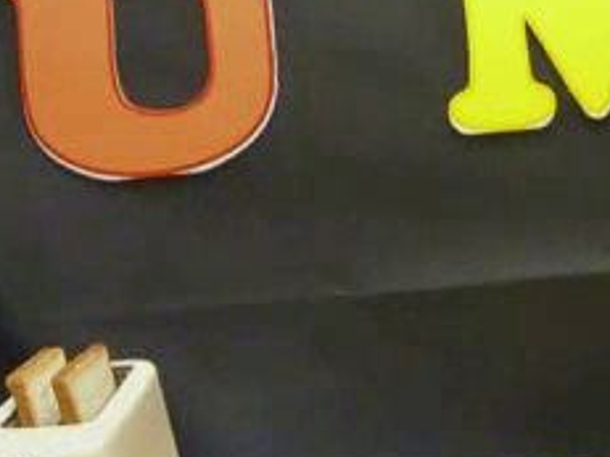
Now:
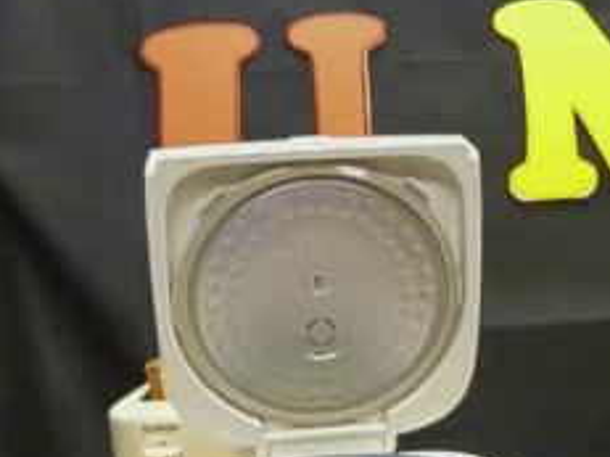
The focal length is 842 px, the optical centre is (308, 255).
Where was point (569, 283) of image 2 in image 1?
[524, 232]
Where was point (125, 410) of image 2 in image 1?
out of view
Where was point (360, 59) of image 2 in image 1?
out of view
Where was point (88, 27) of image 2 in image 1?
out of view
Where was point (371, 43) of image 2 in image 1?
out of view
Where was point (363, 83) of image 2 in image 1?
out of view
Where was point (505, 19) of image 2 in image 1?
out of view
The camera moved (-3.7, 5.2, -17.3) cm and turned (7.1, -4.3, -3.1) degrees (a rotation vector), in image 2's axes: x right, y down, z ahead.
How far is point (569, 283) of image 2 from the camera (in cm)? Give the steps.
Same point in image 1: (524, 232)
Lens distortion: too large to triangulate
Depth by eye ~ 95.3 cm
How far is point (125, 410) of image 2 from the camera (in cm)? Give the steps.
Same point in image 1: out of view, so can't triangulate
Depth by eye ~ 70.8 cm
